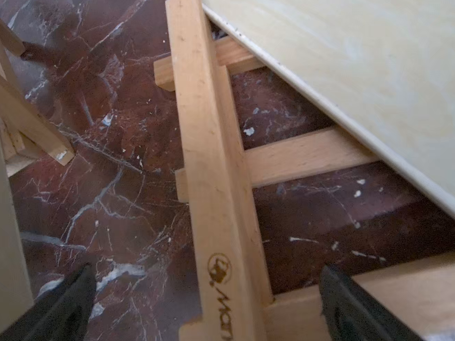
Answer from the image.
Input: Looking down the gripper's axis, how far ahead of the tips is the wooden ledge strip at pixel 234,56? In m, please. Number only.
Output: 0.096
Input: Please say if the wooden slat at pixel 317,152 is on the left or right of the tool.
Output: right
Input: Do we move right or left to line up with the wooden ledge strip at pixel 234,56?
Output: right
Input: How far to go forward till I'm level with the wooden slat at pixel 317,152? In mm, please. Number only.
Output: 49
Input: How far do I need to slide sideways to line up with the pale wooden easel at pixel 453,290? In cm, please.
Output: right 9.4
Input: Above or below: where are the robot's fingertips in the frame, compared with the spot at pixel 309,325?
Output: above
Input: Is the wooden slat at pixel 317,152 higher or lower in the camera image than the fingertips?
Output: higher
